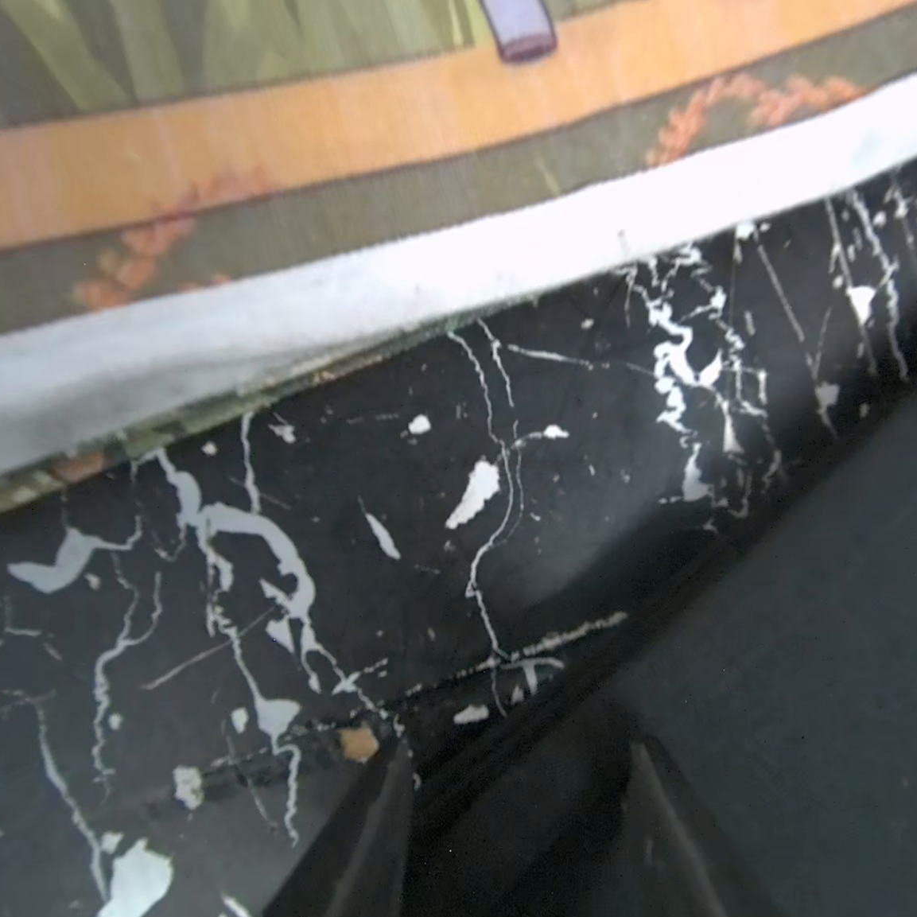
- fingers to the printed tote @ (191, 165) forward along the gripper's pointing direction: 3.6 cm
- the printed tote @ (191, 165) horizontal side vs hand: Left
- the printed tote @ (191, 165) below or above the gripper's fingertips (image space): Above
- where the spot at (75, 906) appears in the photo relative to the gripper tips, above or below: Below
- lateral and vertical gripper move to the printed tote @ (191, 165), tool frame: Left 5.4 cm / up 9.0 cm
